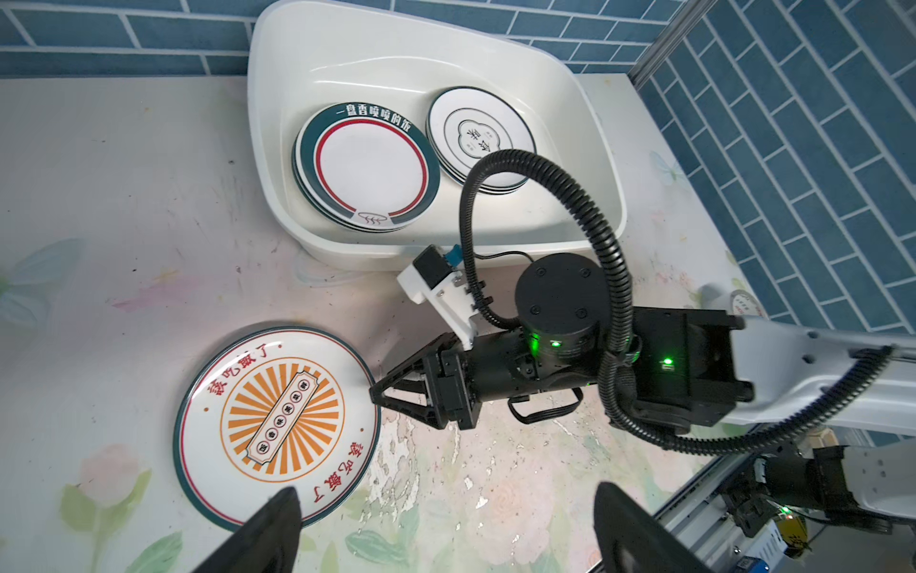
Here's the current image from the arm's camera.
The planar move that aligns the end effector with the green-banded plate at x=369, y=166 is 0.10 m left and 0.06 m up.
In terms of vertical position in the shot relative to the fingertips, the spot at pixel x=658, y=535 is further down.
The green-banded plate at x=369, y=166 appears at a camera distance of 0.42 m.
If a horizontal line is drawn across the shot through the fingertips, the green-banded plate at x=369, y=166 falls above it.
